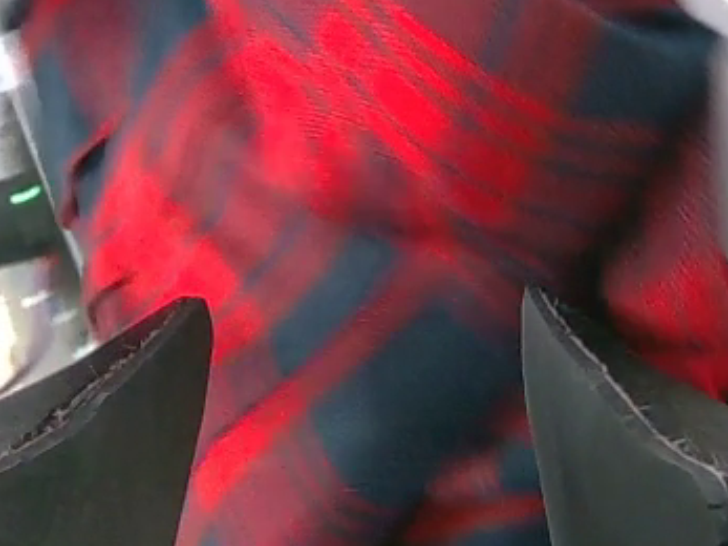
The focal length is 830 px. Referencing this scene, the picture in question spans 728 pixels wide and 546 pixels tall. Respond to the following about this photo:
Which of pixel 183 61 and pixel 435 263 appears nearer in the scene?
pixel 435 263

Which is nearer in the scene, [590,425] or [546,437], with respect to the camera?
[590,425]

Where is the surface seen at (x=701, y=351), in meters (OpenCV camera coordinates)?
(0.052, 0.012, 0.127)

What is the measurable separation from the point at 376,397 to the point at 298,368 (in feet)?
0.083

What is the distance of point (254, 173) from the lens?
0.201 metres

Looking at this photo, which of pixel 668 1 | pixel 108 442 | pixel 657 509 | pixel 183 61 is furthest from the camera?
pixel 183 61

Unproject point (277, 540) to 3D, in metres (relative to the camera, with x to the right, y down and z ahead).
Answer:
(-0.019, 0.059, 0.190)

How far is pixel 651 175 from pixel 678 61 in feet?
0.063

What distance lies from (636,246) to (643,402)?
0.159ft

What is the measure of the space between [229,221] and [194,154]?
0.022 metres

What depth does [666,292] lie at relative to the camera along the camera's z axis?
13.1 centimetres

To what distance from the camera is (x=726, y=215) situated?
12.3 centimetres

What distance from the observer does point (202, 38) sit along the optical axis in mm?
214

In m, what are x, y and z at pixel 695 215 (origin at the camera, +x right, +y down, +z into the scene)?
(0.052, -0.009, 0.127)

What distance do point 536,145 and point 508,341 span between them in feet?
0.137

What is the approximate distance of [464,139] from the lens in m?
0.138

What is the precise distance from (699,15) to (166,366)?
9.4 centimetres

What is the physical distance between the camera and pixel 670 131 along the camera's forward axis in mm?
126

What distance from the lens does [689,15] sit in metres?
0.121

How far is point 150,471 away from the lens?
0.115m

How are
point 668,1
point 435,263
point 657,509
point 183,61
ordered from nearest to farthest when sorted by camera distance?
point 657,509
point 668,1
point 435,263
point 183,61

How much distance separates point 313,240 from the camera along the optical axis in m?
0.185

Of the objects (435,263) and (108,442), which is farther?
(435,263)
